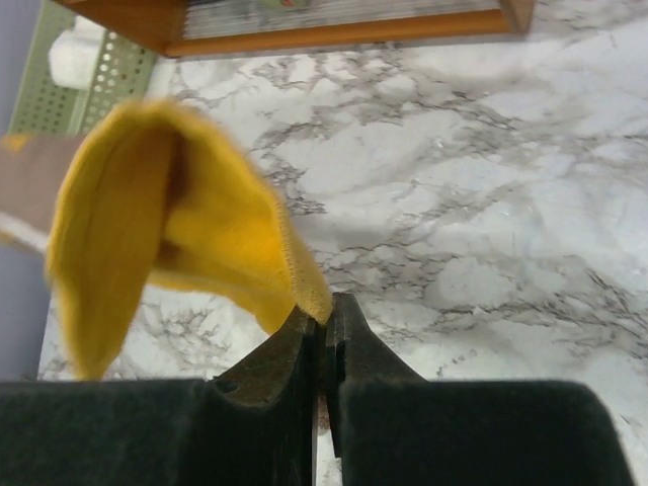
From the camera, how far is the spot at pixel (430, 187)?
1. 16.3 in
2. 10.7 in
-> 1
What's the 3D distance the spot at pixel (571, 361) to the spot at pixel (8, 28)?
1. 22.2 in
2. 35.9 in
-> 2
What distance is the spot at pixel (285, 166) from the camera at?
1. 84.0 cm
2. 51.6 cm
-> 2
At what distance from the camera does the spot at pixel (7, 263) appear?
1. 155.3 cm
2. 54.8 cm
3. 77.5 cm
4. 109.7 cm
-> 3
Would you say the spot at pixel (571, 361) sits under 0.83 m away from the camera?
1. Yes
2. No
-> 1
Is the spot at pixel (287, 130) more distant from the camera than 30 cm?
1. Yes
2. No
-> 1
